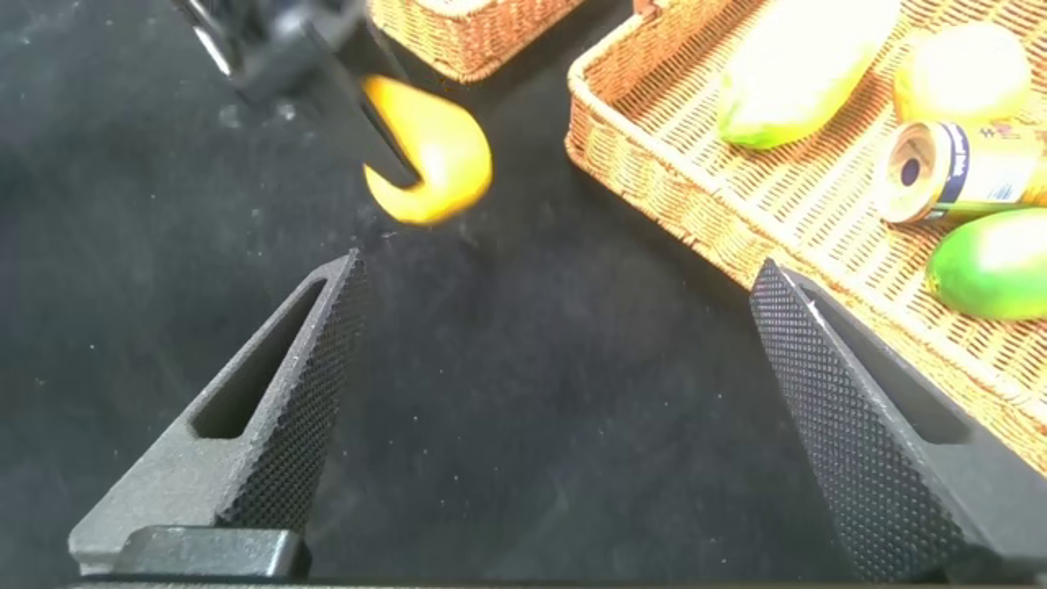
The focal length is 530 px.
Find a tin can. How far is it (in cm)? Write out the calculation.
Pixel: (961, 172)
Opposite edges: (961, 126), (961, 220)
Size in pixels = 220 - 126 = 94 px
True size ≈ 5.6 cm
Distance from the camera = focal length × true size / size in pixels = 530 × 5.6 / 94 = 31.6 cm
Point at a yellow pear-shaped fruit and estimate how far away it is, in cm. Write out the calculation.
Pixel: (434, 128)
Opposite edges: (427, 94), (429, 223)
Size in pixels = √((429 - 427)² + (223 - 94)²) = 129 px
True size ≈ 7.2 cm
Distance from the camera = focal length × true size / size in pixels = 530 × 7.2 / 129 = 29.6 cm
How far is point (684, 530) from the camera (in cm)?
29.8
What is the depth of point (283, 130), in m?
0.438
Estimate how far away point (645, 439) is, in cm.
32.1
